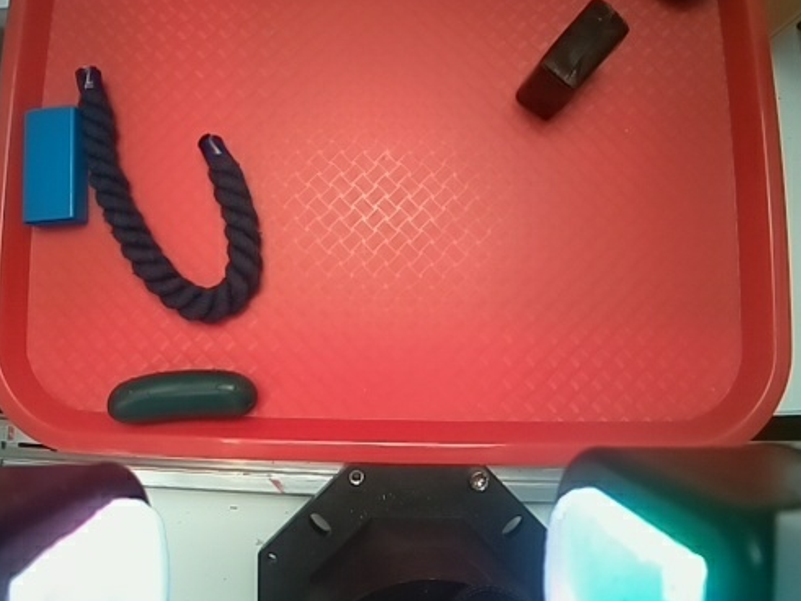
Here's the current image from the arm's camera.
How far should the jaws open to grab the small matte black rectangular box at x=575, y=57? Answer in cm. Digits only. 2.2
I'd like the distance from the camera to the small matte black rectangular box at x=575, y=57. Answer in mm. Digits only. 244
